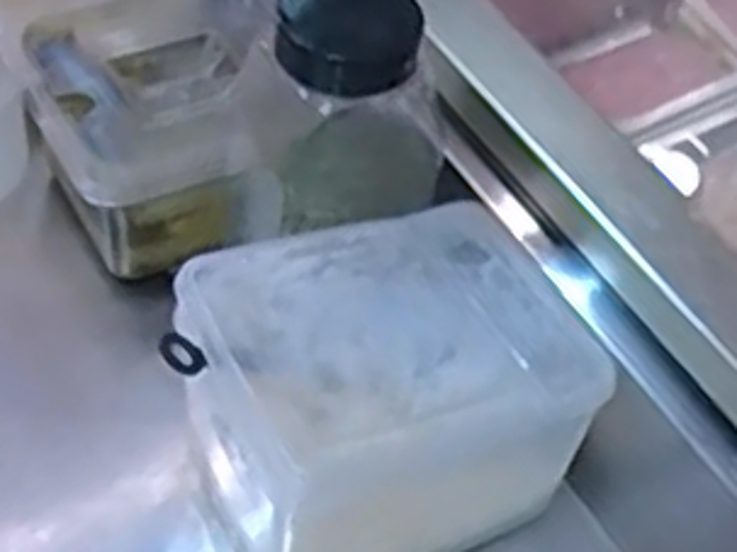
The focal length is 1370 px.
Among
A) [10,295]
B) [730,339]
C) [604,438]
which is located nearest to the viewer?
[730,339]

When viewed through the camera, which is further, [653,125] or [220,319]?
[653,125]

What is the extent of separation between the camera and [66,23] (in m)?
0.739

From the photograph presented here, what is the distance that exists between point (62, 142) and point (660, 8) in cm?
40.4

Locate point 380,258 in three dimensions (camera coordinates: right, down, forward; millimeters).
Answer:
(5, -8, 609)

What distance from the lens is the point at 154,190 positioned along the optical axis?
0.660 m

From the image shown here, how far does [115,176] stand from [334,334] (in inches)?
6.17

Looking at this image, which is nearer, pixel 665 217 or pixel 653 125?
pixel 665 217

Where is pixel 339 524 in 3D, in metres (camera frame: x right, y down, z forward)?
(-0.012, 0.101, 0.563)

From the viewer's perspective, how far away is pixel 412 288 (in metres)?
0.601

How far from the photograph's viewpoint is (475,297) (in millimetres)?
608

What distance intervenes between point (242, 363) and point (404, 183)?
138 mm

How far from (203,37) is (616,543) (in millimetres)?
345

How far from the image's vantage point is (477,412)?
22.15 inches

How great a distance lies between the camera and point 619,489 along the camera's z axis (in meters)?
0.644

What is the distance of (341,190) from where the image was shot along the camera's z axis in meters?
0.648

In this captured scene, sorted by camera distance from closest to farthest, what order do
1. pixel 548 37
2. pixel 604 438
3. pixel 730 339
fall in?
pixel 730 339
pixel 604 438
pixel 548 37

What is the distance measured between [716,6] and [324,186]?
1.109 feet

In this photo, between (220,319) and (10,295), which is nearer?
(220,319)

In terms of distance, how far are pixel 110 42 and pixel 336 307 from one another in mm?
246

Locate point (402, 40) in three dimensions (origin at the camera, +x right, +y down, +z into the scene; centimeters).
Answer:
(1.4, -10.1, 58.5)

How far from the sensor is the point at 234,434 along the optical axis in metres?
0.565

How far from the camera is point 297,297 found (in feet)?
1.899
